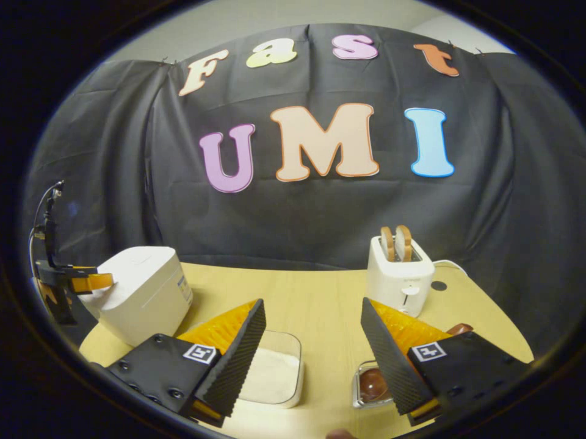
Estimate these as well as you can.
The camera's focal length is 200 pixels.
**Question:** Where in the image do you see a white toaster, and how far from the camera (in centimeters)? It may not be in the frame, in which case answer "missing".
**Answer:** 400,271, 32.8 centimetres

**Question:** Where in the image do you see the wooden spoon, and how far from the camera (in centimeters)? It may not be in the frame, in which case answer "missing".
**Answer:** missing

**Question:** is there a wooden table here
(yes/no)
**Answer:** yes

